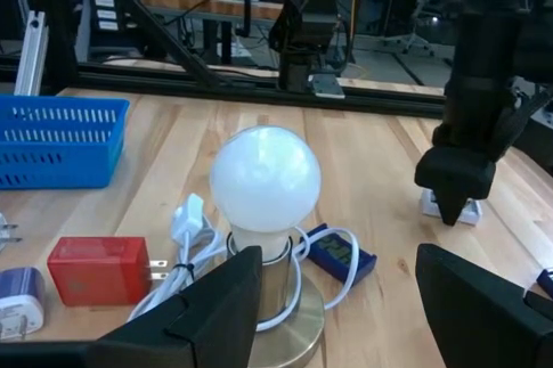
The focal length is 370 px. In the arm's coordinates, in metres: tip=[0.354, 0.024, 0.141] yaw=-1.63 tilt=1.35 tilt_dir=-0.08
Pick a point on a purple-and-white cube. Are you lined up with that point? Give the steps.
Purple-and-white cube: pixel (15, 301)
Where the gripper would land if it went straight down: below the picture
Error right in the picture: about -0.188 m
Error up in the picture: about 0.077 m
Picture right, in the arm's axes = (cos(yaw), sin(yaw)) = (cos(-1.63), sin(-1.63)) = (-0.059, -0.998)
Picture up, in the arm's axes = (-sin(yaw), cos(yaw)) = (0.998, -0.059)
Move = error right * picture right + error up * picture up = -0.188 * (-0.059, -0.998) + 0.077 * (0.998, -0.059) = (0.088, 0.183) m
Goal = tip + move = (0.354, 0.024) + (0.088, 0.183) = (0.442, 0.207) m
Length of the move = sqrt(0.088^2 + 0.183^2) = 0.203 m
Lined up (within 0.02 m)? 0.203 >= 0.02, so no
